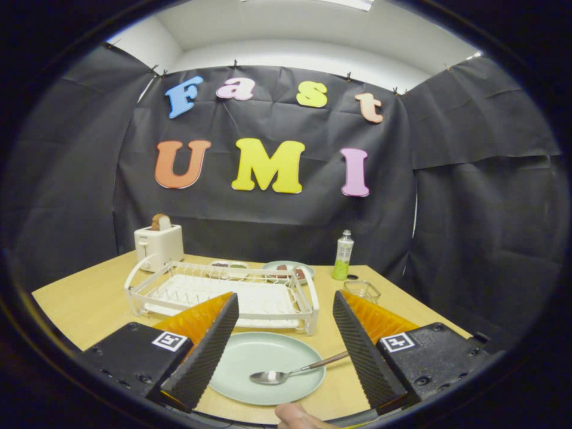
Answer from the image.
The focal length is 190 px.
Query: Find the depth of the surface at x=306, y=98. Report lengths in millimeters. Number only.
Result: 901
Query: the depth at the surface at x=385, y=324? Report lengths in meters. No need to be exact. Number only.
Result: 0.08
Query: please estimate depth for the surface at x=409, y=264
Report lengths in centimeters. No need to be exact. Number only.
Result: 93
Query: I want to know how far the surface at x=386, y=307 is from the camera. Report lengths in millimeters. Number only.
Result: 423
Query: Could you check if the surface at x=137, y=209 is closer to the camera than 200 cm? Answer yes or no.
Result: Yes.
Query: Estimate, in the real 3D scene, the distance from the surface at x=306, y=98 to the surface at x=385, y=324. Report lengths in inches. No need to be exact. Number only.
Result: 46
